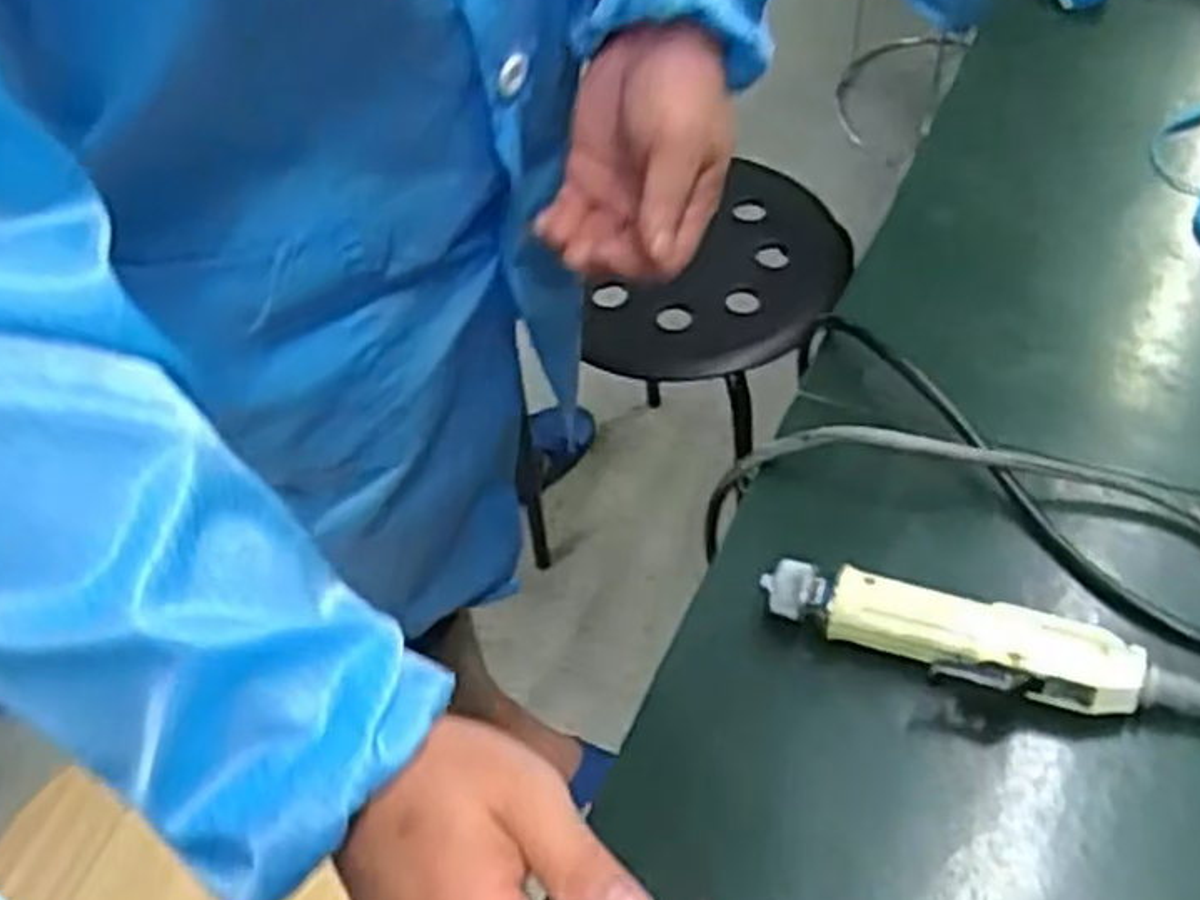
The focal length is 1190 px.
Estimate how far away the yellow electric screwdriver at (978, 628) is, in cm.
54.3
